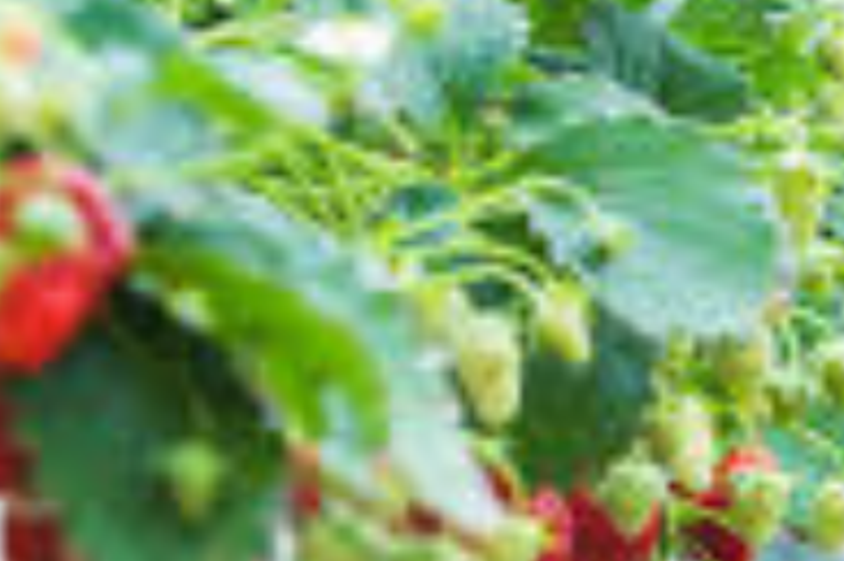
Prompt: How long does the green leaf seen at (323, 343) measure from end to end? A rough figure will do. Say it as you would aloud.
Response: ten centimetres

